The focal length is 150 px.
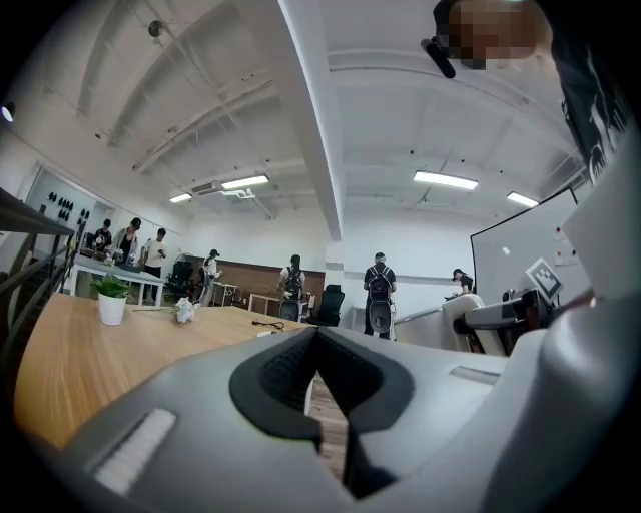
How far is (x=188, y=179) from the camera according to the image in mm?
3674

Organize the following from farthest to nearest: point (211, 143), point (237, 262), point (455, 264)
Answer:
point (237, 262) → point (455, 264) → point (211, 143)

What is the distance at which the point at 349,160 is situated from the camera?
2749 millimetres

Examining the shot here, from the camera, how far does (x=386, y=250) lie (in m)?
3.638

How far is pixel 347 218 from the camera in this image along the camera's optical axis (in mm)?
4034

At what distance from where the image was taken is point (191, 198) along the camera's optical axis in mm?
3938

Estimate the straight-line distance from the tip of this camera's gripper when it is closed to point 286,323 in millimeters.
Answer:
1092

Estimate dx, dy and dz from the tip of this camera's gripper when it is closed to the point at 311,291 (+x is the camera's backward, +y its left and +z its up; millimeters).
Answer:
(-3701, 178, -892)

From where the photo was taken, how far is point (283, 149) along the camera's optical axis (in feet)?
9.001

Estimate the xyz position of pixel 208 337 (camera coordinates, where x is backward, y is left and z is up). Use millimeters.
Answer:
(-517, 470, -356)

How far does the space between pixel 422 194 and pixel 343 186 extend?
2067mm

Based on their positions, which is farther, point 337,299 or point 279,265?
point 279,265

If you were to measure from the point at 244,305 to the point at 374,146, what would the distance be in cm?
485.3

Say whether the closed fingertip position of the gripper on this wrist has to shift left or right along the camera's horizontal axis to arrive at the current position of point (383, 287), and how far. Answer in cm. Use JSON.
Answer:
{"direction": "right", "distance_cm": 105.8}

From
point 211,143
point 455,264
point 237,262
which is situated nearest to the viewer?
point 211,143

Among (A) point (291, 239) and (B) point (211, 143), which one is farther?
(A) point (291, 239)

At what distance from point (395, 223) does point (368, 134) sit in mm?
2330

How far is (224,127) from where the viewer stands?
2.152 m

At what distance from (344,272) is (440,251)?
2.631 meters

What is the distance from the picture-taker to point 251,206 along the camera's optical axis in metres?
4.026

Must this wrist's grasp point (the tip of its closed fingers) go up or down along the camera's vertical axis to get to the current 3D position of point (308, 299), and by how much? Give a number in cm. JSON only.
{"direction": "down", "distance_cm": 101.5}

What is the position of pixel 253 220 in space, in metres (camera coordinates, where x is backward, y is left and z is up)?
(-4.723, 2.142, 1.109)

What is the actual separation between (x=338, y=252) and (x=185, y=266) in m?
4.417

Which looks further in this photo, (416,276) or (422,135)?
(416,276)

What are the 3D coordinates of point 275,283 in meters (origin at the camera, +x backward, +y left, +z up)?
(-4.027, 1.172, -0.791)

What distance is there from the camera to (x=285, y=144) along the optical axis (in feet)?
8.567

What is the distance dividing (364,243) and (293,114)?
3273mm
